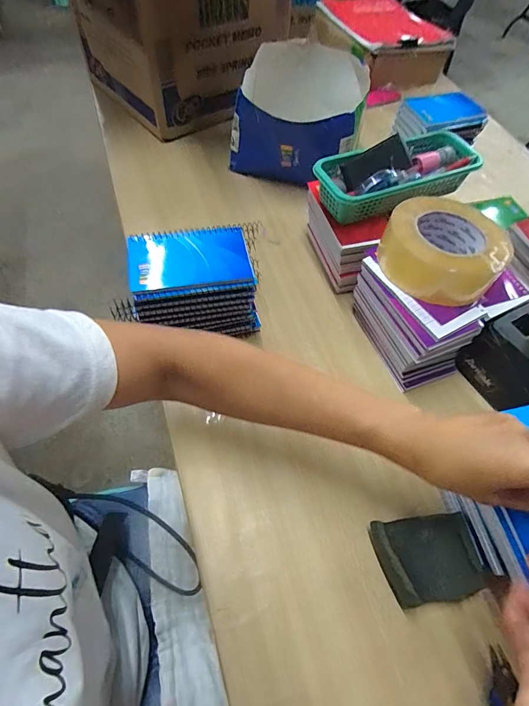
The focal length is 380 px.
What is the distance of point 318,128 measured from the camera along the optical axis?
57.7 cm

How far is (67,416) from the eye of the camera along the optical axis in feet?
0.837

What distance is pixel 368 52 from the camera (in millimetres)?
857

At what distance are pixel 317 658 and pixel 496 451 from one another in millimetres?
240

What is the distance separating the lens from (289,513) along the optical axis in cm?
39.4

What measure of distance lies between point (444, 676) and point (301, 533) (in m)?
0.164

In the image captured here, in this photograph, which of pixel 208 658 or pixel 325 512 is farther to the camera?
pixel 208 658

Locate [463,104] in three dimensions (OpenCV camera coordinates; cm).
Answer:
(37.4, -46.7, 71.0)

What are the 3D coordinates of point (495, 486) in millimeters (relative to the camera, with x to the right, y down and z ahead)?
(166, 96, 271)

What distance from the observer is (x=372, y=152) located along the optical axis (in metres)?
0.500

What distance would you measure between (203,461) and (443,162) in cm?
51.3

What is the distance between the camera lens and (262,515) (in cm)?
39.3

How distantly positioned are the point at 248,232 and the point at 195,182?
403 mm

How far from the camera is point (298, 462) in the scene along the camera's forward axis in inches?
16.68

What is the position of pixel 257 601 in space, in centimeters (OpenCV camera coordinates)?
(-0.7, 23.3, 35.4)

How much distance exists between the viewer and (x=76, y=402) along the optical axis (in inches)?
9.83

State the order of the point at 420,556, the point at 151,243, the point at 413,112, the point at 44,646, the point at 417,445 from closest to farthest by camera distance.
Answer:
the point at 44,646 < the point at 417,445 < the point at 420,556 < the point at 151,243 < the point at 413,112

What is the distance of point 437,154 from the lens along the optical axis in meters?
0.529

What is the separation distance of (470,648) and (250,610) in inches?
7.98

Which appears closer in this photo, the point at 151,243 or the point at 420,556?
the point at 420,556

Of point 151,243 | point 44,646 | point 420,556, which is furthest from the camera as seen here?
point 151,243

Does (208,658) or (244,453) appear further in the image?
(208,658)

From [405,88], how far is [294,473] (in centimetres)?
95.9
